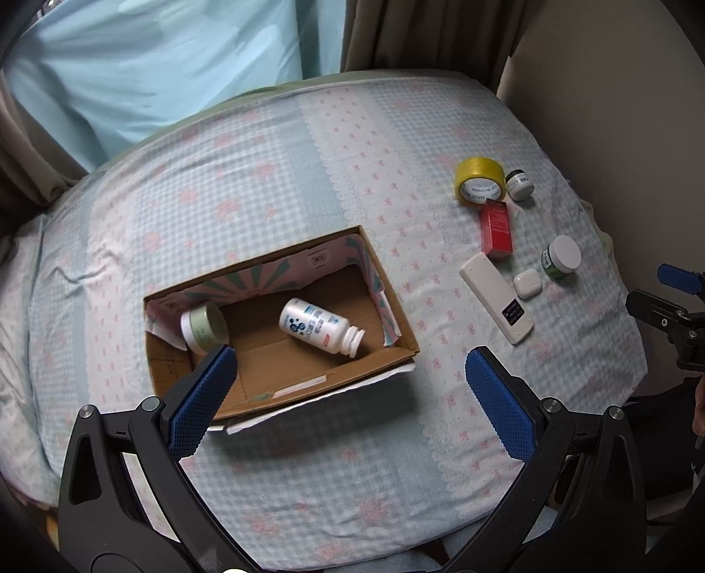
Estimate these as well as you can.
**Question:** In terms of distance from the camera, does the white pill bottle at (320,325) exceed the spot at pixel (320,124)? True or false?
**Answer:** False

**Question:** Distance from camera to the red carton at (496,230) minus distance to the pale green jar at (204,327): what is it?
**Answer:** 94 mm

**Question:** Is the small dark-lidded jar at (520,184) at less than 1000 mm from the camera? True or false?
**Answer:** True

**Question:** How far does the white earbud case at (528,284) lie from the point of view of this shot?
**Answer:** 414 mm

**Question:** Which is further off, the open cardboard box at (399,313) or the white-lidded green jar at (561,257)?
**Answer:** The white-lidded green jar

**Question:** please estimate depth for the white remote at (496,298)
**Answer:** 405 mm

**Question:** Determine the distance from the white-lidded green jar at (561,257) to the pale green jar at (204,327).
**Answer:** 588 mm

